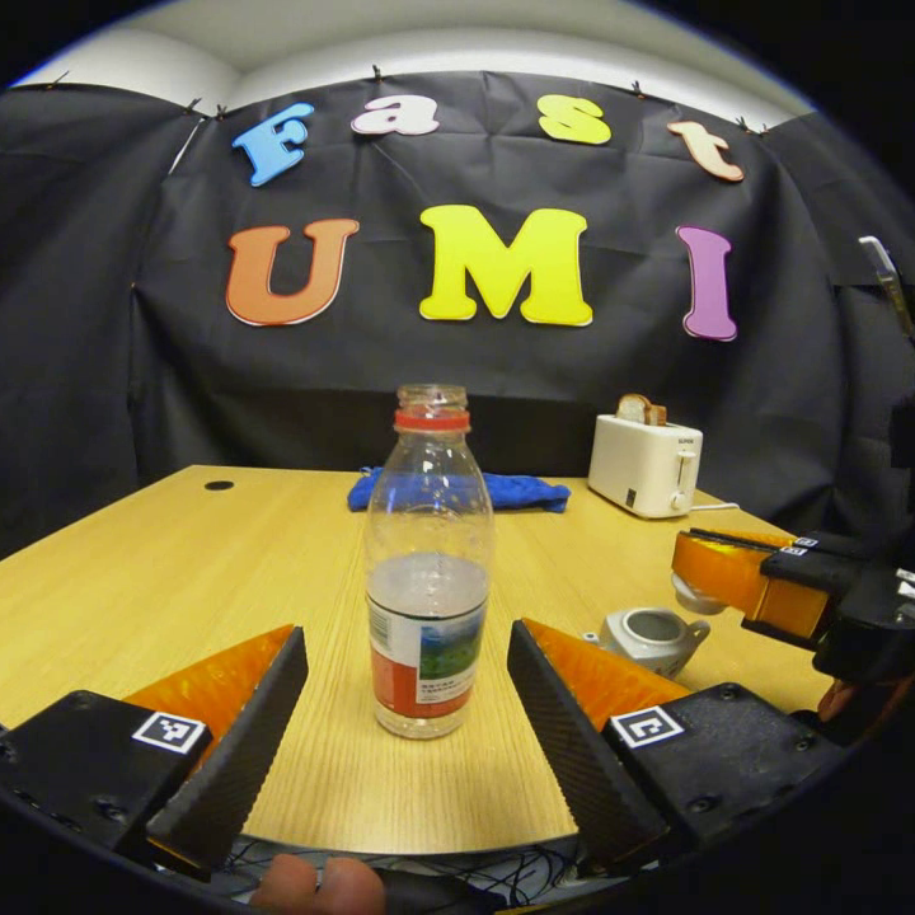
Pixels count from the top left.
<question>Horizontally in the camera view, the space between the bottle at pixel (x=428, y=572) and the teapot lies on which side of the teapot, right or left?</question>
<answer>left</answer>
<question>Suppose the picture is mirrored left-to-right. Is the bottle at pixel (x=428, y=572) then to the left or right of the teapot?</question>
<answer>right</answer>
